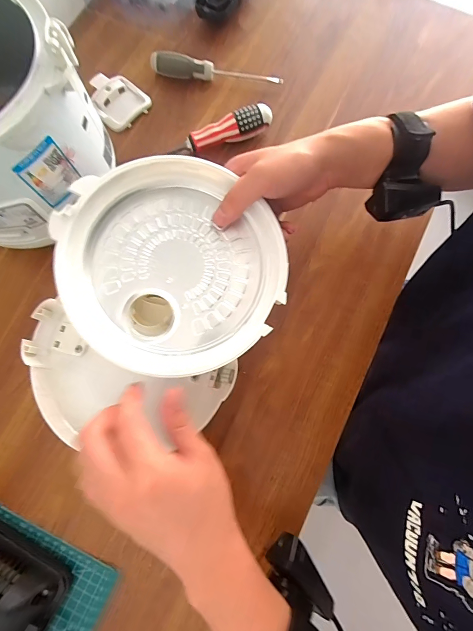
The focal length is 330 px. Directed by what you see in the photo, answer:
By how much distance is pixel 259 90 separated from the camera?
494mm

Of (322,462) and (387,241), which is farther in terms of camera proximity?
(387,241)

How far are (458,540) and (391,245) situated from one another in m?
0.34

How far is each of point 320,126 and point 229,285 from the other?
31.1 centimetres

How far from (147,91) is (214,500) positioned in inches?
21.25

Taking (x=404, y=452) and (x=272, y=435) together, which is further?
(x=272, y=435)

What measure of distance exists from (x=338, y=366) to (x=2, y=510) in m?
0.41

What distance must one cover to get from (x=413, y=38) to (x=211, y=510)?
0.72 m

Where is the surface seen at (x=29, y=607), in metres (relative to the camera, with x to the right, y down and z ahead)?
(-0.195, 0.276, 0.312)

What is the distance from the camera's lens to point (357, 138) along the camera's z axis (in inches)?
12.06

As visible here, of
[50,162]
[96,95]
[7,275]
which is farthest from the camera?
[96,95]

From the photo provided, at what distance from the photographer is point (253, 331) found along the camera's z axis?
0.30m

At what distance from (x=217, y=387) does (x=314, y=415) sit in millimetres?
121

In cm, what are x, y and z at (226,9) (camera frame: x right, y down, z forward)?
(-1.6, -47.1, 51.0)

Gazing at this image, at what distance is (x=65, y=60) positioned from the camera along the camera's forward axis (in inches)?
10.88

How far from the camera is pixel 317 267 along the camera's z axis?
421 millimetres

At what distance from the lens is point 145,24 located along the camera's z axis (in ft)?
1.71

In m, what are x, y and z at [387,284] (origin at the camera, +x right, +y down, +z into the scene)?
(0.190, -0.039, 0.416)

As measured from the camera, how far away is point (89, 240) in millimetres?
315

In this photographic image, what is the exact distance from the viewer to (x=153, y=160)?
31.0cm

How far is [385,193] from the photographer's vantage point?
1.047 ft

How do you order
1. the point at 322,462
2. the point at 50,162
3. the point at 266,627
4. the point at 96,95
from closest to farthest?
the point at 266,627 → the point at 50,162 → the point at 322,462 → the point at 96,95

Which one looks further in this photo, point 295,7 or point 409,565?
point 295,7
